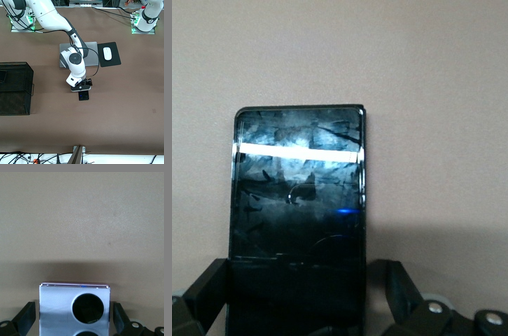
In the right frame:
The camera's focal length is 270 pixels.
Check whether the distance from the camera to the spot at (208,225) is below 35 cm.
Yes
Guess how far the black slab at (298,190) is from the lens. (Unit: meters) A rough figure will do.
0.14 m
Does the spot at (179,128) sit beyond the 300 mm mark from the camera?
No
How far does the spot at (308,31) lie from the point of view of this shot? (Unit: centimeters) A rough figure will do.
16 cm
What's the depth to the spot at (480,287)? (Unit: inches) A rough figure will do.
6 in
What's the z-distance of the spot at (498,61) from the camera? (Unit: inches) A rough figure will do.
6 in
